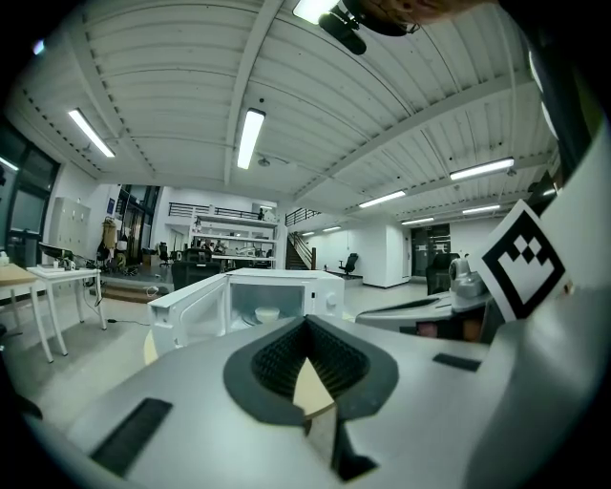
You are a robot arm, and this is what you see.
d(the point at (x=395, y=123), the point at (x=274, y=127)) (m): 1.73
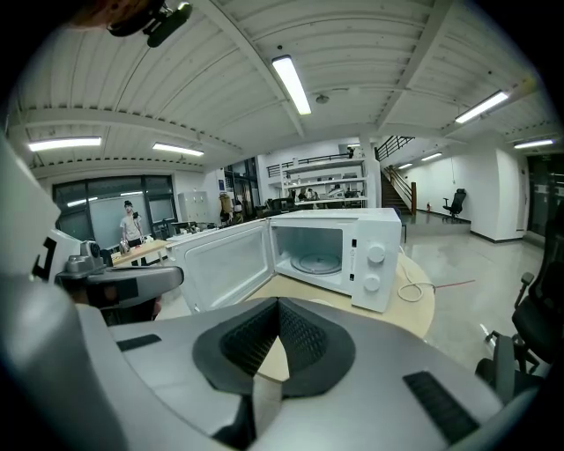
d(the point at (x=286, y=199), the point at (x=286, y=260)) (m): 1.01
